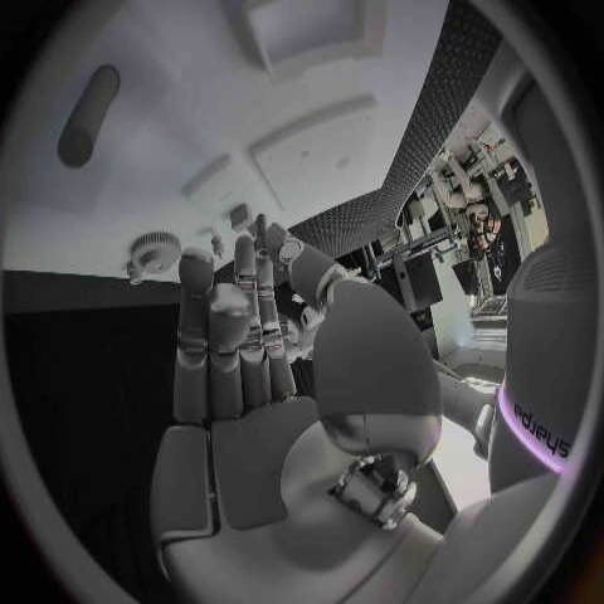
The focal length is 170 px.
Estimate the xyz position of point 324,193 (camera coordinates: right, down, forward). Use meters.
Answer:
(0.034, -0.115, 0.205)

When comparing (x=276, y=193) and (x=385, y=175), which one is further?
(x=385, y=175)

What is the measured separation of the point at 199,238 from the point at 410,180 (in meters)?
0.36

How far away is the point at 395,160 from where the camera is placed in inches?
7.15

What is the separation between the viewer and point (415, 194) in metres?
0.94

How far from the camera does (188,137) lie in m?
0.08

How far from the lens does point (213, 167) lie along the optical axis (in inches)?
4.34

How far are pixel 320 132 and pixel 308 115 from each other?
16 mm

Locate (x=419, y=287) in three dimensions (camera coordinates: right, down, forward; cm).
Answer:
(85.5, -7.9, 100.9)

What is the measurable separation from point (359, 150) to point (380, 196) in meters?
0.17

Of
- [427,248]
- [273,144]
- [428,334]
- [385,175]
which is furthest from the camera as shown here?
[428,334]

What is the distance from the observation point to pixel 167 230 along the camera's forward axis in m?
0.14

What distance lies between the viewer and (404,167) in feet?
0.67

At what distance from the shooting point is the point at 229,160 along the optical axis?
0.11 m

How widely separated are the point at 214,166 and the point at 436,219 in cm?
155.3

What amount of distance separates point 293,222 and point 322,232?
108 millimetres

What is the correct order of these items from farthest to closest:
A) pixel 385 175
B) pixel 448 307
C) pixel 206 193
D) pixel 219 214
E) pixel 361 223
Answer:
1. pixel 448 307
2. pixel 361 223
3. pixel 385 175
4. pixel 219 214
5. pixel 206 193

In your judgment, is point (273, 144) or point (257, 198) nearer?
point (273, 144)

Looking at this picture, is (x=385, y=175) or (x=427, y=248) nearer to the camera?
(x=385, y=175)

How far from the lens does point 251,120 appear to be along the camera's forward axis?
0.09 m

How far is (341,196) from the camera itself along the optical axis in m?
0.23

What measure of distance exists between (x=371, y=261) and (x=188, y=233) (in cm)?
110.3

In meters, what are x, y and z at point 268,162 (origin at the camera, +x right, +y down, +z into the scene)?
(-0.025, -0.095, 0.125)
